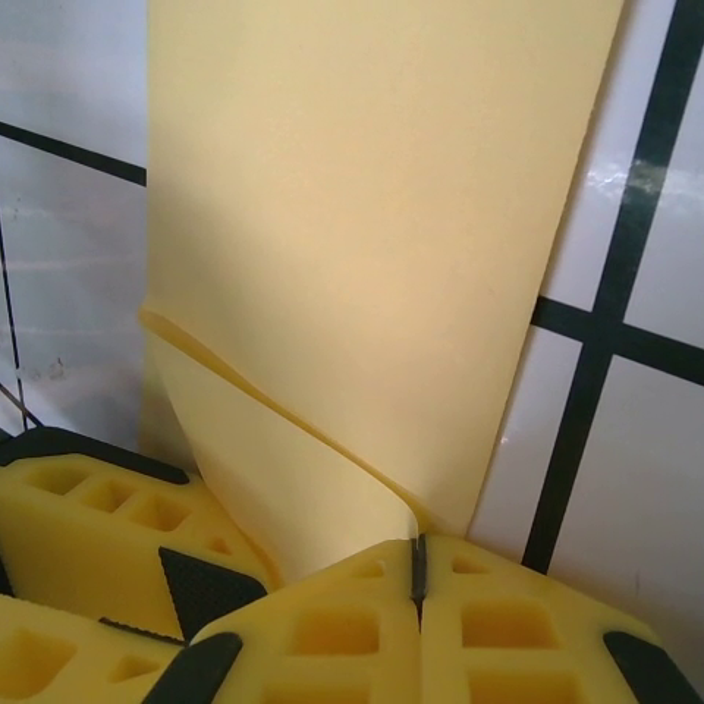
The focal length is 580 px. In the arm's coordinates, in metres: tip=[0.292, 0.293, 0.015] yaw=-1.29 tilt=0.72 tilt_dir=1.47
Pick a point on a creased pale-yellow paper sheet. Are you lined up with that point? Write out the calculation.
Creased pale-yellow paper sheet: at (364, 160)
Where the gripper would land, going straight down: (435, 560)
Gap right in the picture ≈ -0.010 m
Gap up in the picture ≈ 0.064 m
Picture right, in the arm's axes = (cos(yaw), sin(yaw)) = (cos(-1.29), sin(-1.29)) = (0.277, -0.961)
Picture up, in the arm's axes = (-sin(yaw), cos(yaw)) = (0.961, 0.277)
Move = gap right × picture right + gap up × picture up = -0.010 × (0.277, -0.961) + 0.064 × (0.961, 0.277) = (0.059, 0.027) m
Goal = tip + move = (0.292, 0.293) + (0.059, 0.027) = (0.351, 0.320) m
Distance to move = √(0.059² + 0.027²) = 0.065 m
Lined up (within 0.02 m)? 0.065 ≥ 0.02, so no
